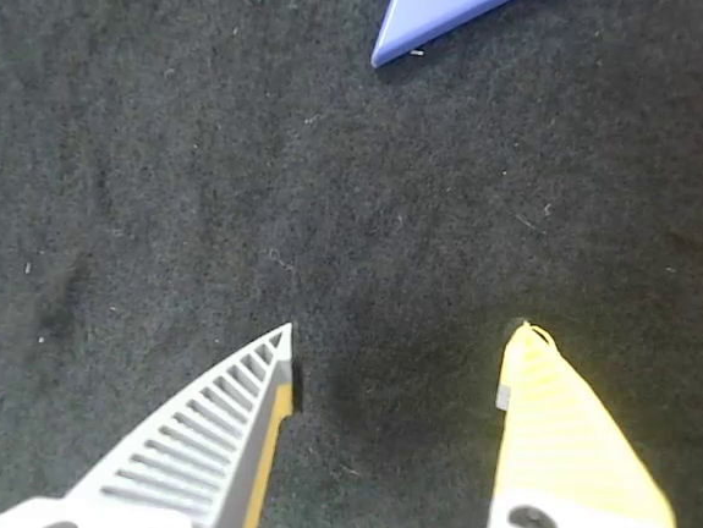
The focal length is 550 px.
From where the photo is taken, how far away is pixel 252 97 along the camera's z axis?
5.74 inches

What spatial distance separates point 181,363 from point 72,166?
6.1 cm

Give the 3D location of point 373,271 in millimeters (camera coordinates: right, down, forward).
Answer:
(6, 2, 142)

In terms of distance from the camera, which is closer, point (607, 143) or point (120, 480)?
point (120, 480)

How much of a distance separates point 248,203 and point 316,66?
1.57 inches

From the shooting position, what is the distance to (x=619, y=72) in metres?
0.14

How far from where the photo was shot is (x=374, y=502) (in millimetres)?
140

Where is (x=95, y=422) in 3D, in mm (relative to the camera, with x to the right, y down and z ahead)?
(-68, 42, 146)

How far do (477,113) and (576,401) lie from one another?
7.4 cm

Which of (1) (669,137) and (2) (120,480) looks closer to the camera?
(2) (120,480)

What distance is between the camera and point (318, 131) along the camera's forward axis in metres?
0.14

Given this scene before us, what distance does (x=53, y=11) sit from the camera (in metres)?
0.15

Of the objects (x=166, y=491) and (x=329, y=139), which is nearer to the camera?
(x=166, y=491)

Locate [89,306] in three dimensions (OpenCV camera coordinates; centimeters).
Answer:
(-7.0, 1.1, 14.7)

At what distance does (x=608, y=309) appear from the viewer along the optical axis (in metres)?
0.14

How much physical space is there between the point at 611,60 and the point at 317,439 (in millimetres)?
120

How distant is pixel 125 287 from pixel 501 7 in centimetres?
12.2

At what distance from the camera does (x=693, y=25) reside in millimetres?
138

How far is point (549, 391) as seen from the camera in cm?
11.0

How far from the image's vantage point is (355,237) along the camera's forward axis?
14.3 centimetres

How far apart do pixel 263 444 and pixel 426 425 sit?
0.05 metres
